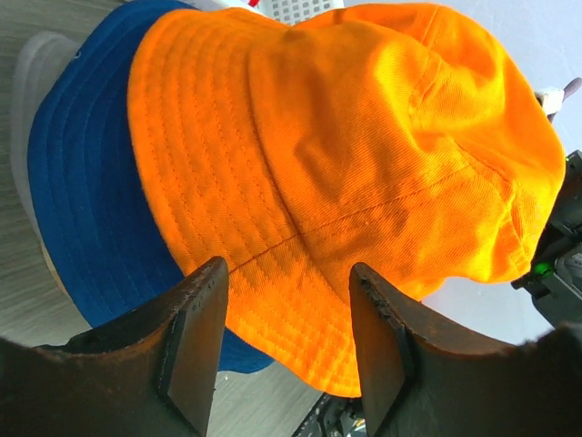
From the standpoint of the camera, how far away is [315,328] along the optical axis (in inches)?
6.86

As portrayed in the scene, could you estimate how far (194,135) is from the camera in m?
0.16

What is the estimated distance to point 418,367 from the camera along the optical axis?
0.215 feet

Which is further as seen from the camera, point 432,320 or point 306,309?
point 306,309

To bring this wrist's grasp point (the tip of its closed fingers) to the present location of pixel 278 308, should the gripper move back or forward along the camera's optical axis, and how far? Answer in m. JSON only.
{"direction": "forward", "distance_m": 0.019}

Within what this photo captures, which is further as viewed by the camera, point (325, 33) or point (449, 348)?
point (325, 33)

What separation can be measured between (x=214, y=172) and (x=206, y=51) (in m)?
0.06

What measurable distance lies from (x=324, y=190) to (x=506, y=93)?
0.370 ft

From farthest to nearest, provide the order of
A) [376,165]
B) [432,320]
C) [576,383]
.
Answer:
[376,165]
[432,320]
[576,383]

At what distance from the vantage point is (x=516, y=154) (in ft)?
0.59

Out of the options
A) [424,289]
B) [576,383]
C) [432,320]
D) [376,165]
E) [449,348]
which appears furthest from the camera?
[424,289]

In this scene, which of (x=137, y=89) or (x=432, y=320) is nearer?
(x=432, y=320)

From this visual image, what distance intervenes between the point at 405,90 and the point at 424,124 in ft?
0.05

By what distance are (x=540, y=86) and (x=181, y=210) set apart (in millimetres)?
720

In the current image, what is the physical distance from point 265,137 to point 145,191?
0.05m

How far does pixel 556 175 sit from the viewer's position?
0.580 feet

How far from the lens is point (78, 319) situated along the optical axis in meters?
0.29

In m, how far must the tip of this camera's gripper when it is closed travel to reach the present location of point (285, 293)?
0.02

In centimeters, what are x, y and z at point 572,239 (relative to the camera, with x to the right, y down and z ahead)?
(26.3, 2.0, 36.2)

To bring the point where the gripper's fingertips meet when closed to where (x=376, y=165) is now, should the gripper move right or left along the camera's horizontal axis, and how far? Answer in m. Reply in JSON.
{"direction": "right", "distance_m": 0.033}

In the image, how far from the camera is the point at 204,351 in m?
0.11

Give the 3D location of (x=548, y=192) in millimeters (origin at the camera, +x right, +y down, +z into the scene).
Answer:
(110, -11, 167)

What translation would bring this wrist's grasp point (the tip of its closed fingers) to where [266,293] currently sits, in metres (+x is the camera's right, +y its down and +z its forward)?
(-0.008, 0.013, 0.015)

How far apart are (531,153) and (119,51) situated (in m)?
0.20

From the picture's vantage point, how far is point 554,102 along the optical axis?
345mm

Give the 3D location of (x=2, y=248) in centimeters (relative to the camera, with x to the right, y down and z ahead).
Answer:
(-18.6, 2.0, 25.2)

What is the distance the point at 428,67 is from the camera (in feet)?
0.53
